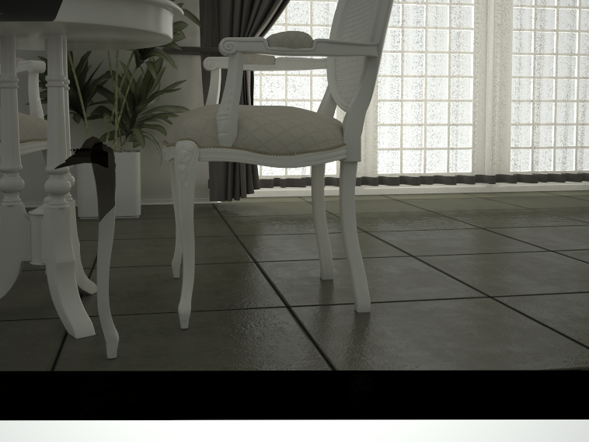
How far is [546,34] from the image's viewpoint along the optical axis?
4610 mm

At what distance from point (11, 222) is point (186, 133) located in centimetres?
54

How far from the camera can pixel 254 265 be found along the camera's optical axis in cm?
251

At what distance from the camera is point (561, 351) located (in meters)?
1.62

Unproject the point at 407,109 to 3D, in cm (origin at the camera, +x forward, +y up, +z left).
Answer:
(449, 73, -74)

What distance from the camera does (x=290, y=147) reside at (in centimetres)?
176

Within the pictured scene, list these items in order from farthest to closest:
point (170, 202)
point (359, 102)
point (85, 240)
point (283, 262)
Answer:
point (170, 202) → point (85, 240) → point (283, 262) → point (359, 102)

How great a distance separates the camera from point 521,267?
250cm

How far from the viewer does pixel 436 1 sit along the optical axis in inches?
172

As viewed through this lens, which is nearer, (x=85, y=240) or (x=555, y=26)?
(x=85, y=240)

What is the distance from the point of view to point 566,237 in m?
3.13

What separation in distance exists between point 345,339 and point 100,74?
9.74 feet

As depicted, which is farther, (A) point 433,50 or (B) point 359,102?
(A) point 433,50

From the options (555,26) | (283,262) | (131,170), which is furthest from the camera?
(555,26)

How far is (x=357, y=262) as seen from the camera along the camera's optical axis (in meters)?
1.91

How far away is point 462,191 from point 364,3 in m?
3.08

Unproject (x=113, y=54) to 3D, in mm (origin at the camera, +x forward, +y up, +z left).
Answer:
(4077, 1011, 1106)

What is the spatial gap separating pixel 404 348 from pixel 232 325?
44cm

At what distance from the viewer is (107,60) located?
4.08 m

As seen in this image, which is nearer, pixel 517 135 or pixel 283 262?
pixel 283 262

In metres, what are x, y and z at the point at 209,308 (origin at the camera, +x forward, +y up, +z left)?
(1.95, -0.24, 0.24)

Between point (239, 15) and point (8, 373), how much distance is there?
2756mm

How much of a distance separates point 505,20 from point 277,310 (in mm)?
3390
